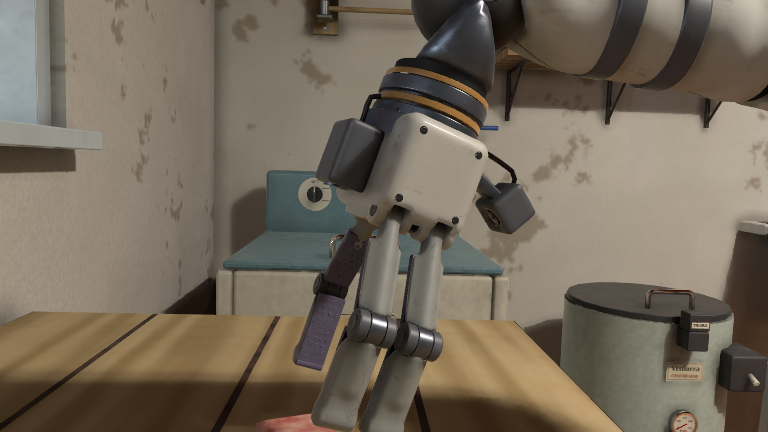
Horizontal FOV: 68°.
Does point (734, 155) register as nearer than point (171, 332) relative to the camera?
No

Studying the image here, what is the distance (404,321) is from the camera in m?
0.28

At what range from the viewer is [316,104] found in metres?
1.63

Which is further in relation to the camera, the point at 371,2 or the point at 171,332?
the point at 371,2

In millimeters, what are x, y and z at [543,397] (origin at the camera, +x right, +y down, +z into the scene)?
(135, 153, 483)

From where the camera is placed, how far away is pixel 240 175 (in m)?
1.64

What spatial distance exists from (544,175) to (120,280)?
1.17 meters

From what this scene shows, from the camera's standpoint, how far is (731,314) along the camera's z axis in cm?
127.6

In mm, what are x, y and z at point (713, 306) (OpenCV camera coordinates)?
(750, 206, 1302)

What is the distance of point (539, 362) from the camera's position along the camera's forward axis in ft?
1.87

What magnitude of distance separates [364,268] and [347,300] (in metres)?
0.75

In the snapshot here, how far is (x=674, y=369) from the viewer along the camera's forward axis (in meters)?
1.20

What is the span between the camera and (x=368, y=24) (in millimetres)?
1614

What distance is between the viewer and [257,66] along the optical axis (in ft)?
5.29

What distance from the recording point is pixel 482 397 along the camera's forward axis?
0.48 m

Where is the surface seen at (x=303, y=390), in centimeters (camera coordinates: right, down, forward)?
(-6.8, 14.7, 48.2)

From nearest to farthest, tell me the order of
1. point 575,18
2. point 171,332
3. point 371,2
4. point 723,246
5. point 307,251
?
point 575,18 < point 171,332 < point 307,251 < point 371,2 < point 723,246

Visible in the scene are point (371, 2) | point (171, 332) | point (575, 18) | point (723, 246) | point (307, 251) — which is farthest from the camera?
point (723, 246)

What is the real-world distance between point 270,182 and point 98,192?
0.61 metres

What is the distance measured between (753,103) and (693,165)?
1501 mm

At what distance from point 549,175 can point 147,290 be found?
1127mm

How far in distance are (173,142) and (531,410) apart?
3.469 feet
